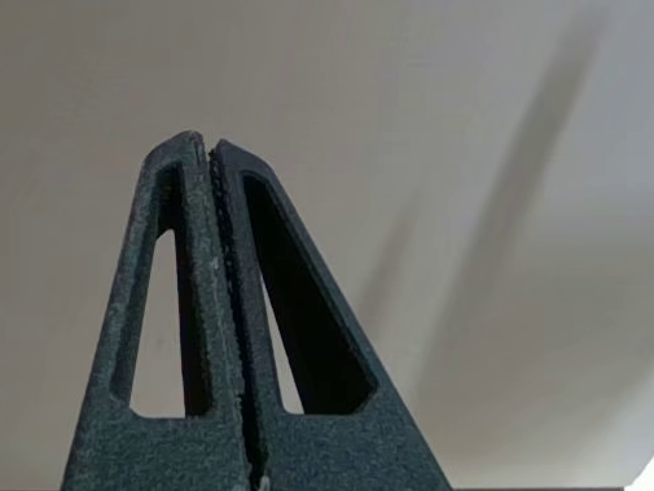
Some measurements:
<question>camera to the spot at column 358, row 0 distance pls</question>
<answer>approximately 20.6 in</answer>
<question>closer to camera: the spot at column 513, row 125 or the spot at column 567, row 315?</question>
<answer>the spot at column 513, row 125</answer>
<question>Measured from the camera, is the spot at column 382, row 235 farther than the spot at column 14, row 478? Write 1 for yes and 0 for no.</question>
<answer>0</answer>
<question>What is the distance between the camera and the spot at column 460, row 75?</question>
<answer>approximately 22.6 in</answer>
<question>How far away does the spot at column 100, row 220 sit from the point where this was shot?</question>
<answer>approximately 24.0 in</answer>
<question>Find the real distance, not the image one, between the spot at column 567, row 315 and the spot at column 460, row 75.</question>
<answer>approximately 10.7 in</answer>
